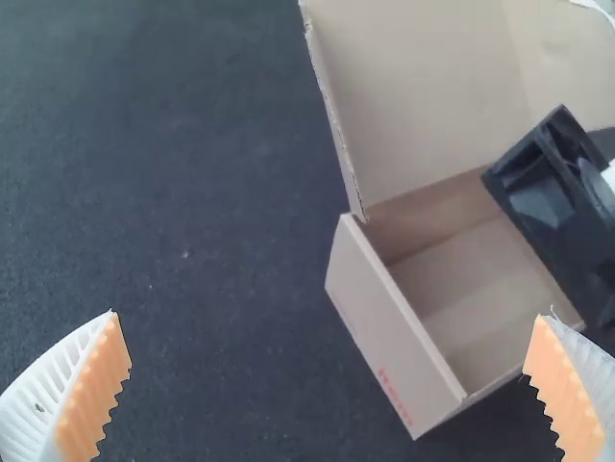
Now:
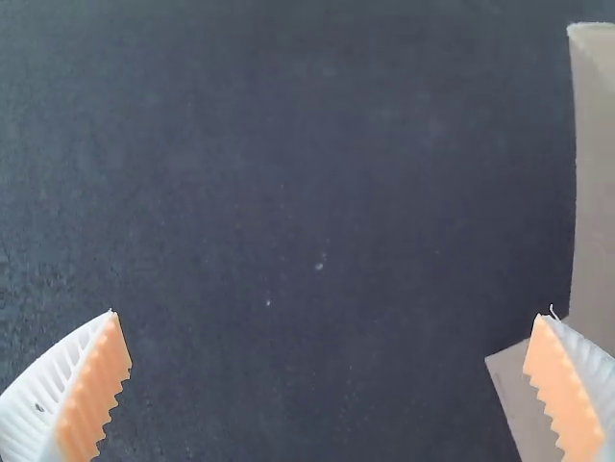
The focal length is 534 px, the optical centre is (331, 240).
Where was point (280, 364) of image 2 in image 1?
[163, 327]
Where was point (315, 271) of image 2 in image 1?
[183, 259]
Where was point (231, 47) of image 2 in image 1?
[111, 118]
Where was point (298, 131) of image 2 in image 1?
[163, 167]
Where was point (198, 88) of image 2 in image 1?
[90, 149]
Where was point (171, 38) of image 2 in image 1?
[69, 118]
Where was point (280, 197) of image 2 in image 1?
[153, 214]
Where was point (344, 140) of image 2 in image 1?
[197, 168]
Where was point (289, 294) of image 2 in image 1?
[165, 277]
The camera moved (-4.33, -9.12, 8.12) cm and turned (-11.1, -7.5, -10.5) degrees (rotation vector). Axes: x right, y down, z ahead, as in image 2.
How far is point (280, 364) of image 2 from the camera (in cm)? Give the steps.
Same point in image 1: (163, 327)
Lens distortion: too large to triangulate
Depth by eye ≈ 27.3 cm
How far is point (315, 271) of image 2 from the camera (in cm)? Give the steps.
Same point in image 1: (183, 259)
Lens distortion: small
Corrected for the turn = (183, 259) rotated by (11.1, 7.5, 10.5) degrees = (263, 135)
Parallax in y = 135 - 271 = -136 px
Pixels from centre = 135 - 240 = -105 px
Depth = (focal length * move down - pixels from centre * move ahead) / parallax = (534 * (-9.12) - (-105) * 8.12) / (-136) = (-4870.08 - (-852.6)) / (-136) = -4017.48 / (-136) = 29.5 cm
